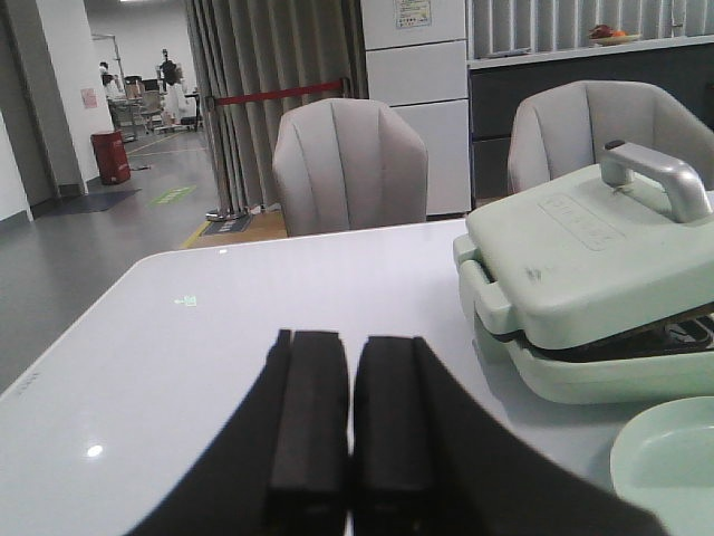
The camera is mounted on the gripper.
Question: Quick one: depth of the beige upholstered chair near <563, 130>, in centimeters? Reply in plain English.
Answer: The depth is 135.6 cm.

